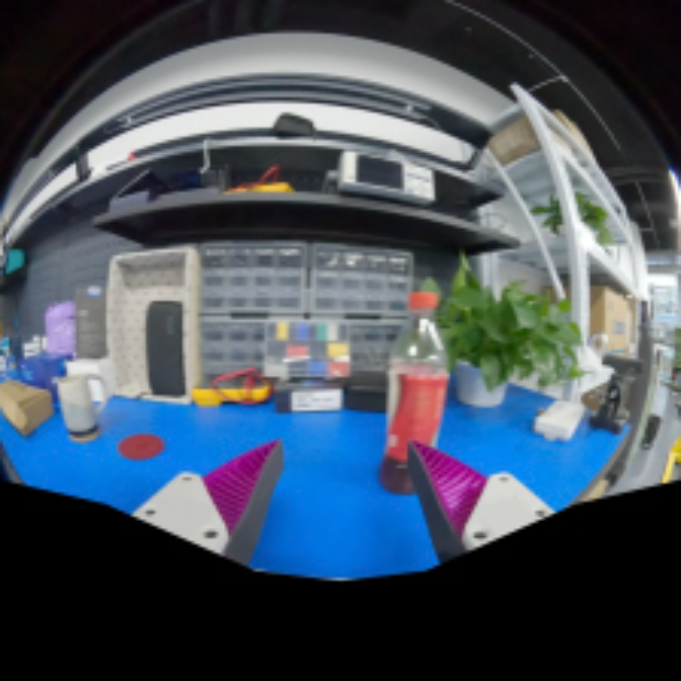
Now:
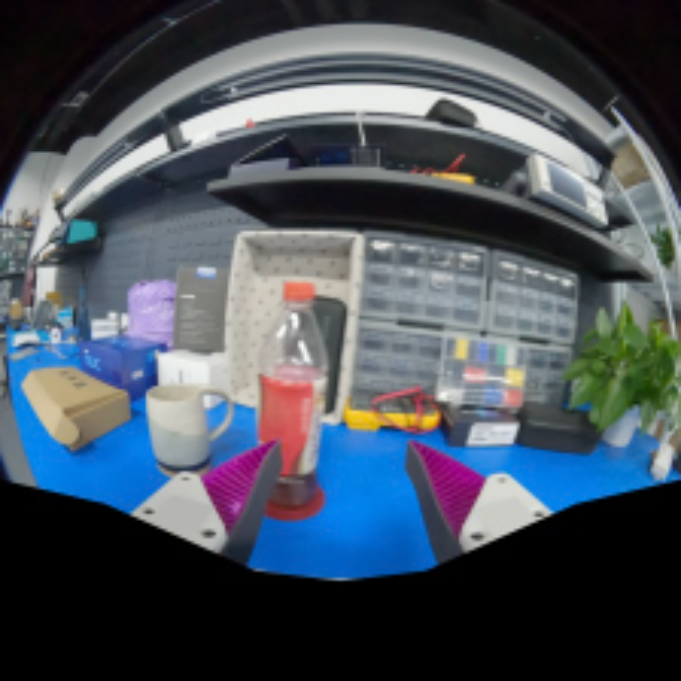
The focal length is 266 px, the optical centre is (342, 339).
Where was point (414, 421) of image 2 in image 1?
[246, 394]
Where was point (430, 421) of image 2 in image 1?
[259, 393]
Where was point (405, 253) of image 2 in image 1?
[234, 257]
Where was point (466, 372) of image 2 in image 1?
[288, 350]
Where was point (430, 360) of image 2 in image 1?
[262, 344]
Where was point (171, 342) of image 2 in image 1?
[75, 352]
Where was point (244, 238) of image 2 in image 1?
[116, 261]
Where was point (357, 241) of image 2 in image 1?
[188, 254]
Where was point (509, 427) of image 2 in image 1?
[331, 393]
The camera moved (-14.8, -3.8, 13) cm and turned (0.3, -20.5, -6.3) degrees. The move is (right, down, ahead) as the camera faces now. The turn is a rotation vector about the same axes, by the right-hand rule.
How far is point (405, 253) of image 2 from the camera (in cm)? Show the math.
In image 1: (234, 257)
Lens distortion: too large to triangulate
Estimated depth: about 51.6 cm
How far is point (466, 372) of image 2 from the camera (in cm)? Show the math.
In image 1: (288, 350)
Lens distortion: too large to triangulate
Estimated depth: about 46.7 cm
